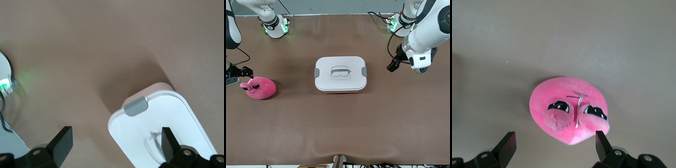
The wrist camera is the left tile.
(1) Give the straight-line distance between the box @ (172, 107) and the tool tip. Measure in inches. Leave out the unit.
Solution: 10.0
